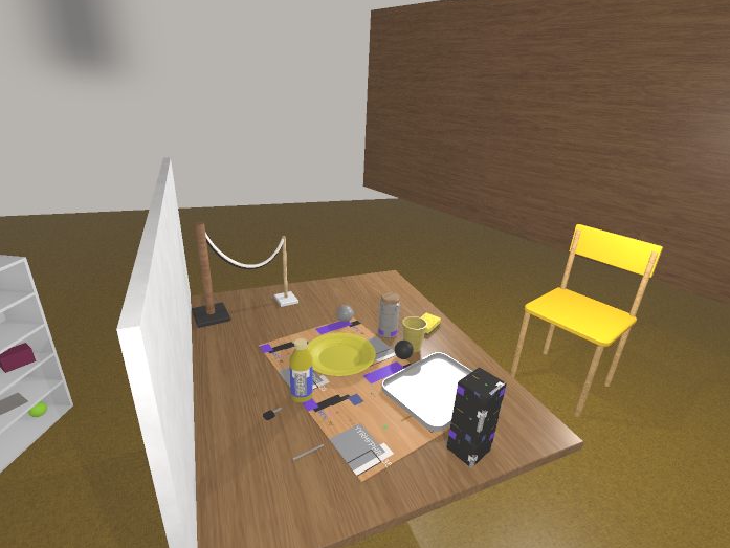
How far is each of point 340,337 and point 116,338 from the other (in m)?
1.86

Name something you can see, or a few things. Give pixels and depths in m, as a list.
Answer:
- cup (414, 334): 1.190 m
- box (476, 416): 0.804 m
- tray (427, 389): 1.068 m
- bottle (301, 372): 0.974 m

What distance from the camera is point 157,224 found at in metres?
0.70

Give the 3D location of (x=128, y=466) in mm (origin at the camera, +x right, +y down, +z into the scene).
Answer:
(-951, 780, 1665)

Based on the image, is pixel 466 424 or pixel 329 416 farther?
pixel 329 416

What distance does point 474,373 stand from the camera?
84.2cm

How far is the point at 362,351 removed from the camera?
3.945ft

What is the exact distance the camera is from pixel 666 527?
1.48 meters

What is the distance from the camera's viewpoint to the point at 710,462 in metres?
1.75

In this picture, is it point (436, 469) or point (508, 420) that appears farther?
point (508, 420)

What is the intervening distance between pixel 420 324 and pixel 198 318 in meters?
0.72

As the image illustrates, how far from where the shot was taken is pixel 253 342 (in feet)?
4.08

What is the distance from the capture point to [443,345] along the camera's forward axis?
1.27 m

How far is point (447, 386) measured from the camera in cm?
108.2

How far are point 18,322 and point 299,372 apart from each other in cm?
152.0

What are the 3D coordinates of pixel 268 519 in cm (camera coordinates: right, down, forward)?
(-17.5, 44.9, 74.3)

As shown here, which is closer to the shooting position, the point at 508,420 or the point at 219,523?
the point at 219,523

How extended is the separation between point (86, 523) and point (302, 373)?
44.96 inches
